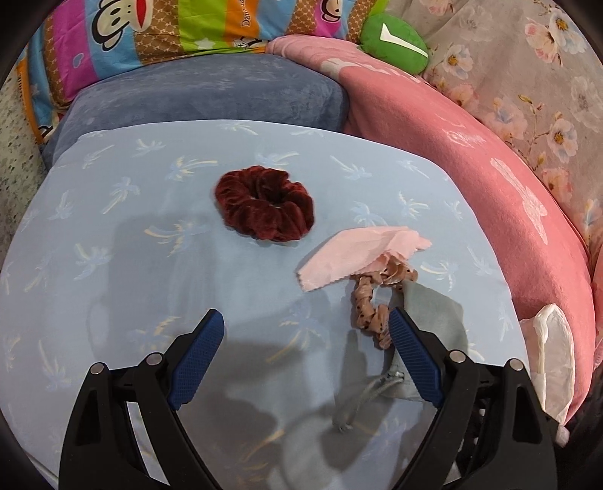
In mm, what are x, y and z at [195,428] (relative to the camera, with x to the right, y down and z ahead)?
(-68, 111, 96)

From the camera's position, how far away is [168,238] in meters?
0.162

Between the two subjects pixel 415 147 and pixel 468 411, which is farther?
pixel 415 147

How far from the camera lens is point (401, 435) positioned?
11.6 cm

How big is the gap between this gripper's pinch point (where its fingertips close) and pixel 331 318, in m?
0.037

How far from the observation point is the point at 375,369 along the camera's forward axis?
0.144m

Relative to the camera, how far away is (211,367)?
0.121 m

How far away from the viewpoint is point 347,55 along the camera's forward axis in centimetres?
58.2

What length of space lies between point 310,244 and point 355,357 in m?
0.095

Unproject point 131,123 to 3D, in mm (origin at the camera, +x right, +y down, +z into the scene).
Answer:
(-295, -207, 264)

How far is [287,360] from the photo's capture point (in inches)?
5.35

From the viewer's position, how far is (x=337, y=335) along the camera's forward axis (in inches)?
6.02

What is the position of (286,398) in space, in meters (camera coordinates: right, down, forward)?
(-0.012, 0.095, 0.122)

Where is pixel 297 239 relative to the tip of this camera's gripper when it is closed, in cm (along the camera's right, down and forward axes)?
(-0.7, -4.0, 4.9)

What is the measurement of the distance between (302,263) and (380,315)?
70mm

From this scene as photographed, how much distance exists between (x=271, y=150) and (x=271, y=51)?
0.701m

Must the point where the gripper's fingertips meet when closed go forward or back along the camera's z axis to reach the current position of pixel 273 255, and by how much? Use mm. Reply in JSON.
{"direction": "forward", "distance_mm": 45}

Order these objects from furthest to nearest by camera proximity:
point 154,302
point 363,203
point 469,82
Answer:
point 469,82
point 363,203
point 154,302

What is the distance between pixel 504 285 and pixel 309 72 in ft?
2.189

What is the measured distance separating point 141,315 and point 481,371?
193 millimetres

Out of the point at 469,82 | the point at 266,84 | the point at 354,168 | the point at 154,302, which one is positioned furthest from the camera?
the point at 469,82

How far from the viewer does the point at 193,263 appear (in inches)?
6.15

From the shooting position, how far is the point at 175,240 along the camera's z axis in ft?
0.532

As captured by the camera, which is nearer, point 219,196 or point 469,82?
point 219,196

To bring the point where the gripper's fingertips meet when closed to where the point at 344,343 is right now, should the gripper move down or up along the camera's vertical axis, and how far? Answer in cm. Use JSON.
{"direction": "down", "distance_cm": 3.3}

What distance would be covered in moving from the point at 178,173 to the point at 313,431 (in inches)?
9.84
